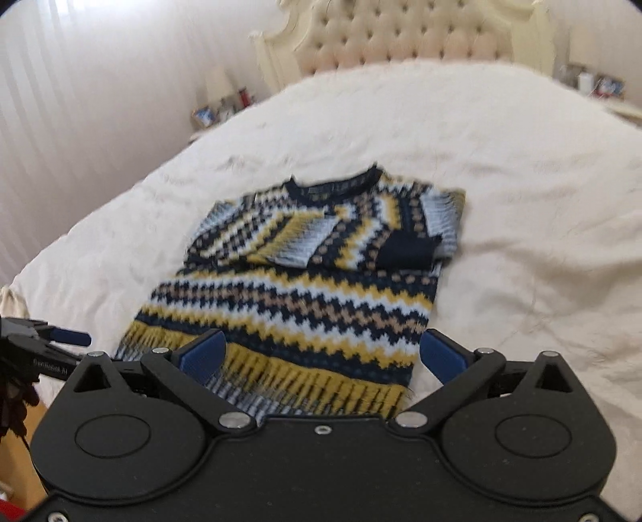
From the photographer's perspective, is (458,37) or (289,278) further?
(458,37)

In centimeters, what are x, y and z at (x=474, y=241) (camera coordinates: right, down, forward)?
(16.7, -3.2, 30.7)

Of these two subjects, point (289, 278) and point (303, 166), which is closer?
point (289, 278)

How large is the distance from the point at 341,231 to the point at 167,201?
19.57 inches

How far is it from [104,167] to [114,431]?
1.739 meters

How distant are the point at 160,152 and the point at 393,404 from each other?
1.834m

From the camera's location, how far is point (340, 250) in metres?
0.333

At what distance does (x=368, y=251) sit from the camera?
320 millimetres

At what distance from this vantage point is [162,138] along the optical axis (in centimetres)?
146.5

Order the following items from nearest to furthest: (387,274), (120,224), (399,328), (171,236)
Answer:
(399,328) → (387,274) → (171,236) → (120,224)

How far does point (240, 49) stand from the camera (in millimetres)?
1431

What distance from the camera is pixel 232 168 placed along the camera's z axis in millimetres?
665

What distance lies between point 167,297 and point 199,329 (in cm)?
8.8

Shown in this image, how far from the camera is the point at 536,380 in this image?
0.066m

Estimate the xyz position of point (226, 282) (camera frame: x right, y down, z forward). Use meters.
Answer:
(-0.121, 0.017, 0.346)

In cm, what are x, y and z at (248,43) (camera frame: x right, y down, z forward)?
(-47.8, -137.3, 138.8)

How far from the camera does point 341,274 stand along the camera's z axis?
0.316m

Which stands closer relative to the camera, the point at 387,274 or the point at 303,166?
the point at 387,274

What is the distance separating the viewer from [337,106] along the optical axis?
2.926 feet

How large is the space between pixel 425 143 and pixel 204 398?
23.10 inches

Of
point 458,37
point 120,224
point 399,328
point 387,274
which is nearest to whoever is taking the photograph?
point 399,328

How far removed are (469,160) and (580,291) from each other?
0.305 m

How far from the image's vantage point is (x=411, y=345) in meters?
0.230
